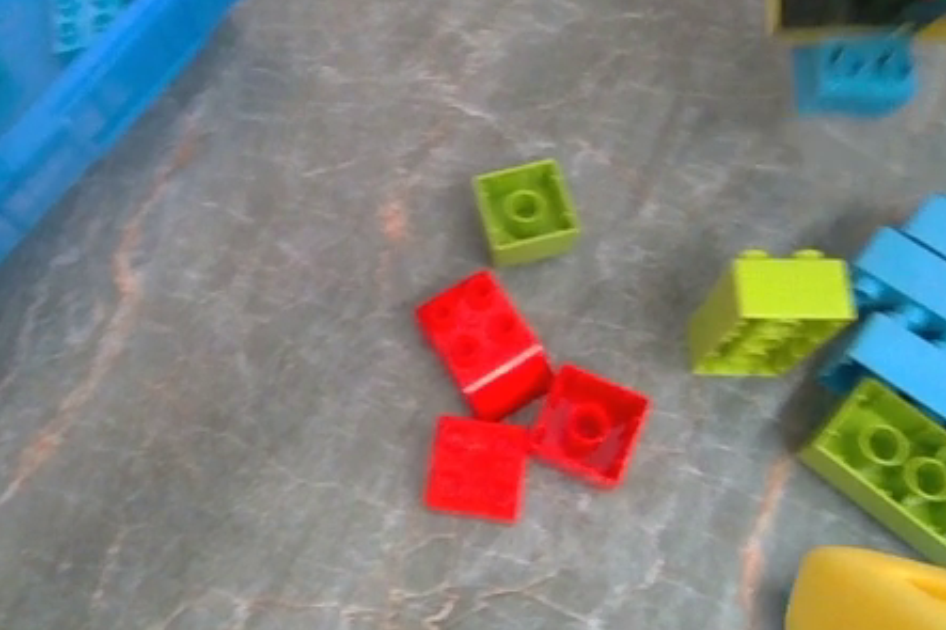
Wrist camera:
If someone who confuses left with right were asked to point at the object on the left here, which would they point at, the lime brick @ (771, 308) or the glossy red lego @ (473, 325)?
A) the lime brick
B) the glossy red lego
A)
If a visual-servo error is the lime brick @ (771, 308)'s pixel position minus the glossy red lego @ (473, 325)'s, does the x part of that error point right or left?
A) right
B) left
A)
